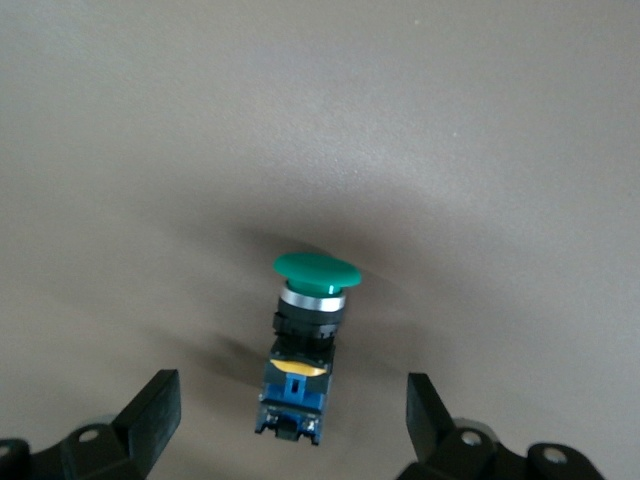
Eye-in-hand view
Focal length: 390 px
The z-distance from the camera to point (127, 204) is 194 mm.
Between the button seen at (305, 330) and point (382, 78), the distance is 119 mm.
The straight-line distance between point (424, 464) and point (552, 205) is 140 mm.
From point (127, 204) to point (537, 149) it is 199 mm.
Along the camera's viewing axis, point (424, 464) is 89 mm out.
